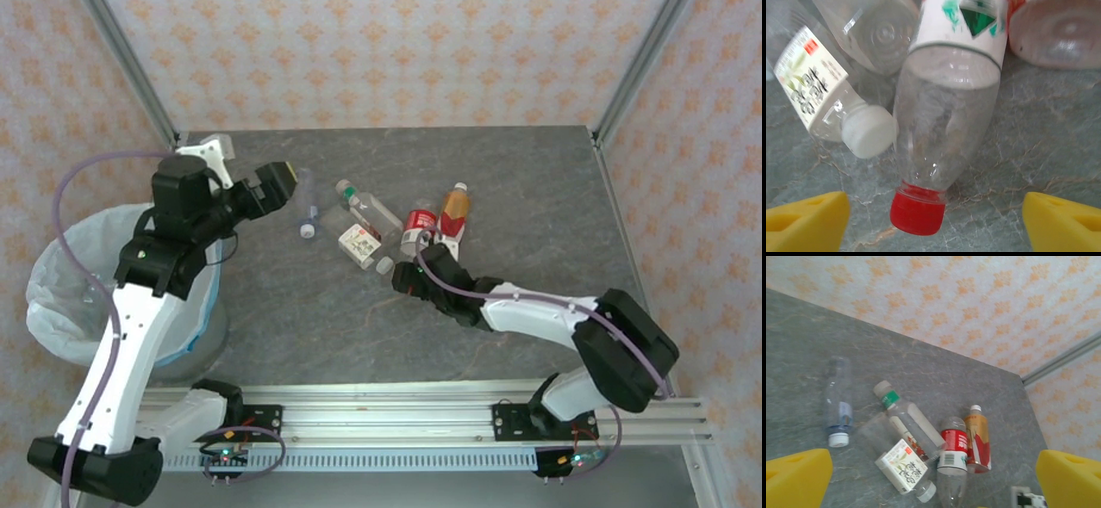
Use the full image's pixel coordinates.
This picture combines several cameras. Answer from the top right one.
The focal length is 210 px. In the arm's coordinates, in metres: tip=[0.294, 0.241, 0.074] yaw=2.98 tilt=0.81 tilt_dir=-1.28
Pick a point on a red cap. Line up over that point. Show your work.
Red cap: pixel (918, 211)
Spot straight below the gripper: (970, 192)
Error right in the image ~ -0.016 m
Error up in the image ~ -0.008 m
Image right, in the arm's axes = (cos(yaw), sin(yaw)) = (cos(2.98), sin(2.98)) = (-0.987, 0.161)
Image up, in the arm's axes = (-sin(yaw), cos(yaw)) = (-0.161, -0.987)
Move = error right * image right + error up * image up = -0.016 * (-0.987, 0.161) + (-0.008) * (-0.161, -0.987) = (0.017, 0.005) m
Goal = tip + move = (0.294, 0.241) + (0.017, 0.005) = (0.311, 0.246) m
Distance to move = sqrt(0.017**2 + 0.005**2) = 0.018 m
Lined up already (within 0.02 m)? 0.018 < 0.02, so yes
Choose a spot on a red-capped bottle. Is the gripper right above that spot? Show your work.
Red-capped bottle: pixel (944, 110)
Spot straight below the gripper: (970, 192)
Error right in the image ~ 0.000 m
Error up in the image ~ 0.047 m
Image right, in the arm's axes = (cos(yaw), sin(yaw)) = (cos(2.98), sin(2.98)) = (-0.987, 0.161)
Image up, in the arm's axes = (-sin(yaw), cos(yaw)) = (-0.161, -0.987)
Move = error right * image right + error up * image up = 0.000 * (-0.987, 0.161) + 0.047 * (-0.161, -0.987) = (-0.008, -0.046) m
Goal = tip + move = (0.294, 0.241) + (-0.008, -0.046) = (0.286, 0.195) m
Distance to move = sqrt((-0.008)**2 + (-0.046)**2) = 0.047 m
Lined up (within 0.02 m)? 0.047 >= 0.02, so no
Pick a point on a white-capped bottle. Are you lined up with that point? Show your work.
White-capped bottle: pixel (815, 85)
Spot straight below the gripper: (970, 192)
Error right in the image ~ -0.104 m
Error up in the image ~ 0.080 m
Image right, in the arm's axes = (cos(yaw), sin(yaw)) = (cos(2.98), sin(2.98)) = (-0.987, 0.161)
Image up, in the arm's axes = (-sin(yaw), cos(yaw)) = (-0.161, -0.987)
Move = error right * image right + error up * image up = -0.104 * (-0.987, 0.161) + 0.080 * (-0.161, -0.987) = (0.090, -0.096) m
Goal = tip + move = (0.294, 0.241) + (0.090, -0.096) = (0.384, 0.145) m
Distance to move = sqrt(0.090**2 + (-0.096)**2) = 0.132 m
Lined up (within 0.02 m)? 0.132 >= 0.02, so no
